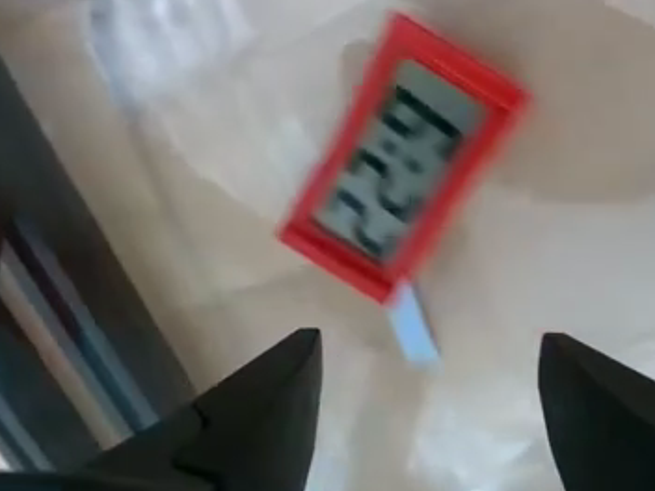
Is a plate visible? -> No.
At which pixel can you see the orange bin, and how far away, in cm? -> Can't see any orange bin.
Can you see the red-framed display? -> Yes.
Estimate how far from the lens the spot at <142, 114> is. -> Roughly 17.3 centimetres.
